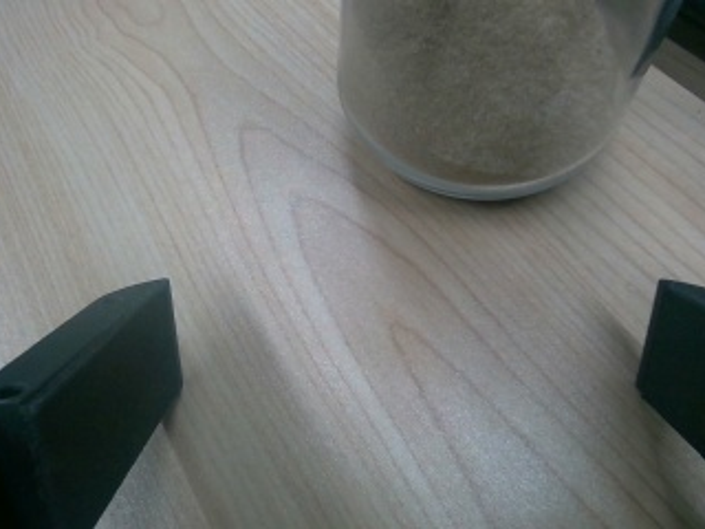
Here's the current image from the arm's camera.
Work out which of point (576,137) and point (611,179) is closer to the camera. Should be point (576,137).
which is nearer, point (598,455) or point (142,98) Point (598,455) is closer.
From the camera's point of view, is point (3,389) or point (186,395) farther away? Point (186,395) is the more distant one.
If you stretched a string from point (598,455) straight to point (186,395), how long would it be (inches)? Best guess: 3.3 inches.
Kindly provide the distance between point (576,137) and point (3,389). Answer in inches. It's about 4.3 inches.
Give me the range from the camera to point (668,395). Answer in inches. 3.1 inches from the camera.
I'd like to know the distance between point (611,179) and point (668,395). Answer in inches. Roughly 2.6 inches.
